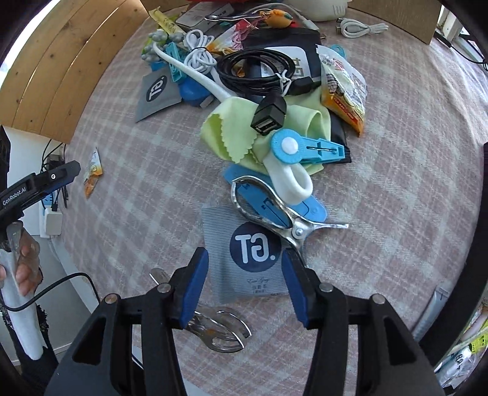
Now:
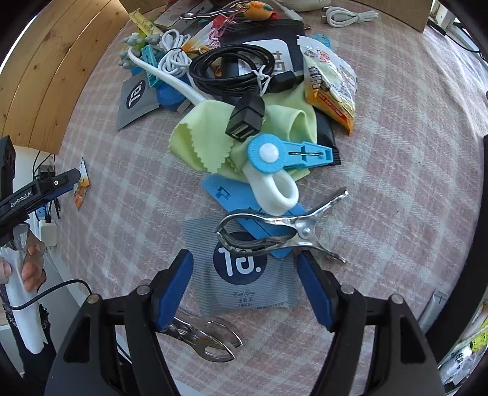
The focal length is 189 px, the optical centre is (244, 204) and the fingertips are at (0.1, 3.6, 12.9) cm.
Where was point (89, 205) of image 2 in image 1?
[100, 194]
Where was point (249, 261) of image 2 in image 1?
[264, 249]
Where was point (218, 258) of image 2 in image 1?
[234, 246]
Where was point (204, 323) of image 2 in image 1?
[214, 312]
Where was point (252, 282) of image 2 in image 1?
[266, 269]
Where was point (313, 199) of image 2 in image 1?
[325, 193]
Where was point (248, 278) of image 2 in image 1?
[263, 265]
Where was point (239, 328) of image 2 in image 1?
[248, 318]
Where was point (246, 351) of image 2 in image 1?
[253, 343]
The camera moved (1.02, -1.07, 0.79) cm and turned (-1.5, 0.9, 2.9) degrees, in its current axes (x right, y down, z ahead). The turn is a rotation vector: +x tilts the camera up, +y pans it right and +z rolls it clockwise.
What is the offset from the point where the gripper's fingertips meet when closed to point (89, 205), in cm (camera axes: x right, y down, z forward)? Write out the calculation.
In image 1: (100, 194)
Lens distortion: too large to triangulate
Estimated depth ≈ 19.0 cm
Right of the camera ≈ -20.9 cm
Down from the camera ≈ 0.2 cm
From the fingertips = (right, down, depth) - fingertips = (-20.9, 0.2, 19.0) - (0.1, 3.6, 12.9) = (-21.0, -3.4, 6.1) cm
Between the fingers? no
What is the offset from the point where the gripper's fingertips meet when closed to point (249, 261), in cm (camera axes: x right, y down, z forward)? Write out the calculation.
In image 1: (264, 249)
Lens distortion: small
Without the rotation = (264, 249) rotated by (1.5, -0.9, -2.9) degrees = (263, 243)
Parallax in y = 243 - 261 = -18 px
Pixels from centre = 243 - 204 = 39 px
Depth = (focal length * move down - pixels from centre * move ahead) / parallax = (189 * (-1.07) - 39 * 0.79) / (-18) = (-202.23 - 30.81) / (-18) = -233.04 / (-18) = 12.9 cm
Right of the camera = (x - centre x) * depth / focal length = (249 - 244) * 12.9 / 189 = 0.3 cm
Down from the camera = (y - centre y) * depth / focal length = (261 - 204) * 12.9 / 189 = 3.9 cm
From the fingertips = (right, down, depth) - fingertips = (0.3, 3.9, 12.9) - (0.1, 3.6, 12.9) = (0.2, 0.3, 0.0) cm
Between the fingers? yes
